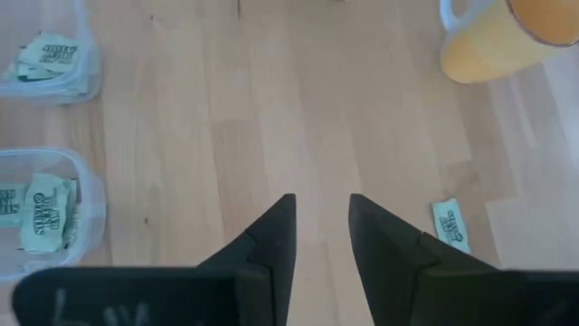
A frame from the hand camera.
A hand reaching in from which edge of the photo is less likely to knock the cup, right or left? Answer in JSON.
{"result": "left"}
In the camera image, which one lacks the other on its right side: the pale green packet near 47,194 or the cup? Answer in JSON.
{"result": "the cup"}
